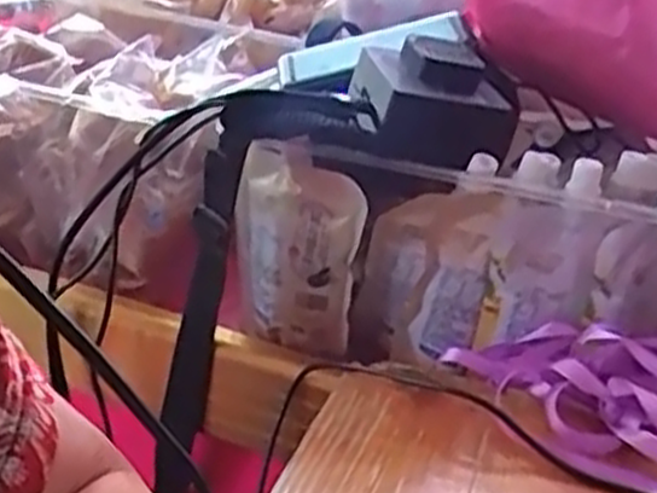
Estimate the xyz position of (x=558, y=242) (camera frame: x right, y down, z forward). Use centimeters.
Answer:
(12.9, -0.2, 53.0)

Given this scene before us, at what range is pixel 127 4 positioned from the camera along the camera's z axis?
2.943 feet

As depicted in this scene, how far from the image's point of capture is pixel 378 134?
529mm

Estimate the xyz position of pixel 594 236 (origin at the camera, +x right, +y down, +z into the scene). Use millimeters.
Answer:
(148, -6, 526)

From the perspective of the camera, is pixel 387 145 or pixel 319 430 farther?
pixel 387 145

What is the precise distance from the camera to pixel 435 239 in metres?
0.553

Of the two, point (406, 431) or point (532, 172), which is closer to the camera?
point (406, 431)

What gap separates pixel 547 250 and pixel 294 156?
0.155m

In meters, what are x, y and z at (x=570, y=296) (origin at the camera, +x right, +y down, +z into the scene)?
(0.139, 0.029, 0.542)

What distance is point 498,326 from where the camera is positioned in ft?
1.805

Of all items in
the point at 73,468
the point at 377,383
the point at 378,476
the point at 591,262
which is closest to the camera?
the point at 73,468

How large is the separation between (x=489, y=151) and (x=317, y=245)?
0.380 feet

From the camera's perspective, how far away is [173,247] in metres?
0.643

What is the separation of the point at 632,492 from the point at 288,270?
0.799 feet

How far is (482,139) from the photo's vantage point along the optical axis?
0.530m

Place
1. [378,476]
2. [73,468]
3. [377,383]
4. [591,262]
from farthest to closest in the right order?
[591,262]
[377,383]
[378,476]
[73,468]

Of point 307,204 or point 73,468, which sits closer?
point 73,468

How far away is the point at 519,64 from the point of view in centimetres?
66.9

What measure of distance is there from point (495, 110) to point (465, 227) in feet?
0.230

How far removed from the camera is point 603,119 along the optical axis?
2.026ft

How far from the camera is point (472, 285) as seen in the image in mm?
544

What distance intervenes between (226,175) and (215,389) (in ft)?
0.433

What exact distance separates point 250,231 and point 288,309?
0.055 m
